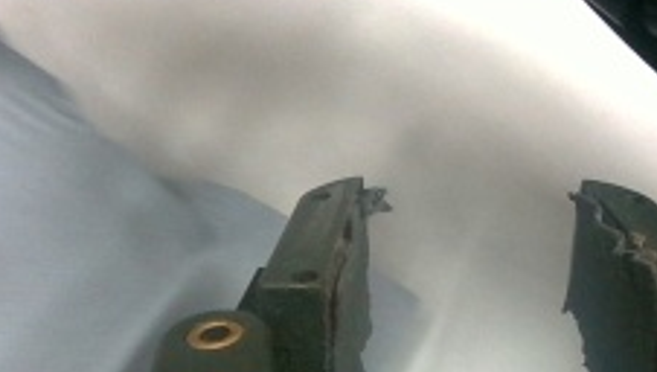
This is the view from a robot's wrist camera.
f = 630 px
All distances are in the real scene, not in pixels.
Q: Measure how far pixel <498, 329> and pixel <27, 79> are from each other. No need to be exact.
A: about 0.16m
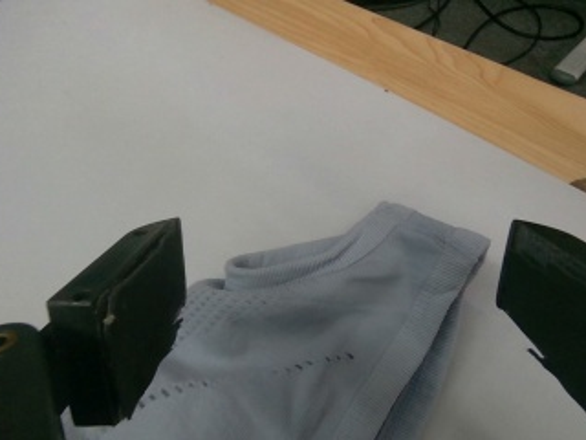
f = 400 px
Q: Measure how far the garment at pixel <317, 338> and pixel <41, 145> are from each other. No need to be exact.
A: about 0.25m
